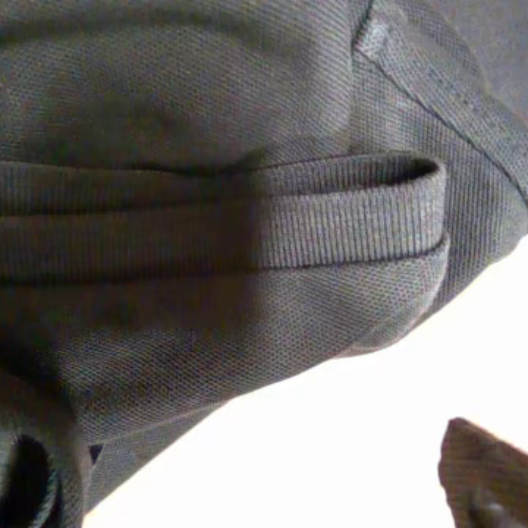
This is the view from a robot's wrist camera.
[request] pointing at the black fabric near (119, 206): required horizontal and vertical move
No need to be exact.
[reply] 2cm left; 4cm up
